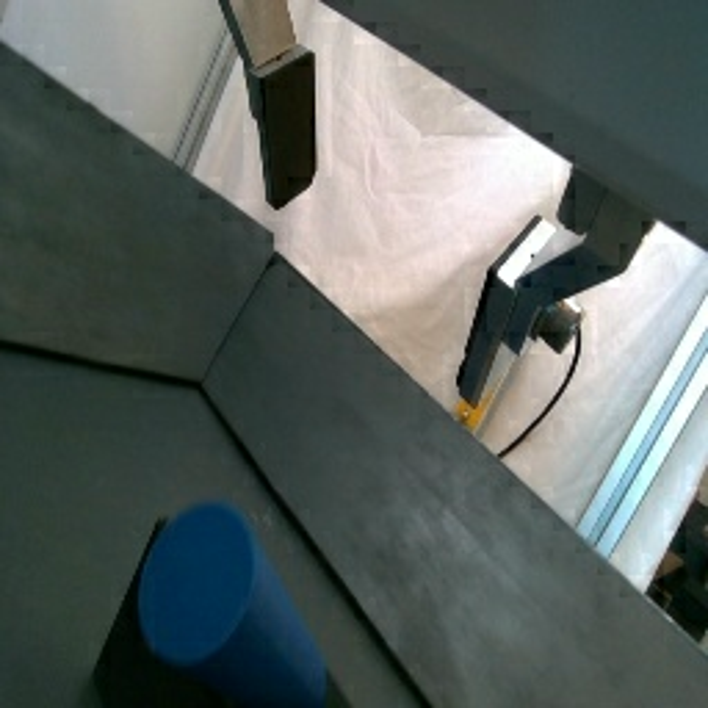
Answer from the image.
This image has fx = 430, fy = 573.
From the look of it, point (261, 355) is 22 in from the camera.
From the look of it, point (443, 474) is 18 in from the camera.
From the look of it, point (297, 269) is 26 in from the camera.
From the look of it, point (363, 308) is 26 in from the camera.
